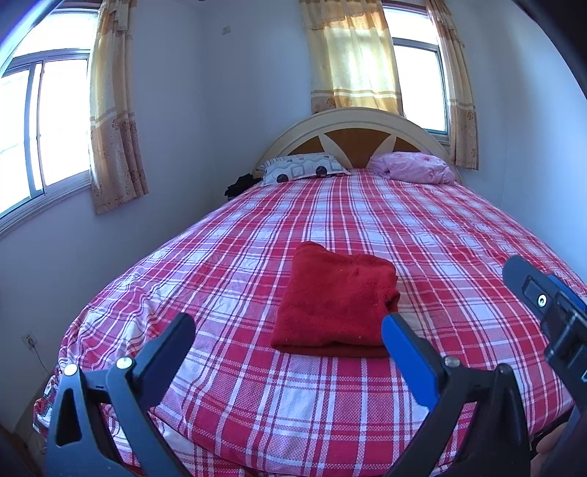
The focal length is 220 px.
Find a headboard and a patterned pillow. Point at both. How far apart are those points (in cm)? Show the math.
Headboard: at (351, 128), depth ≈ 159.4 cm
Patterned pillow: at (302, 170), depth ≈ 142.8 cm
Offset in the image plane ≈ 63.3 cm
Depth offset = 159.4 - 142.8 = 16.6 cm
Straight-line distance = √(offset in the image plane² + depth offset²) = √(63.3² + 16.6²) = 65.4 cm
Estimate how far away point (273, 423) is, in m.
0.205
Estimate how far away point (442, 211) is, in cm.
76.1
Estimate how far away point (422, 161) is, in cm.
126.4
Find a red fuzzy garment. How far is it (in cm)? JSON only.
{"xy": [336, 302], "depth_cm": 32.9}
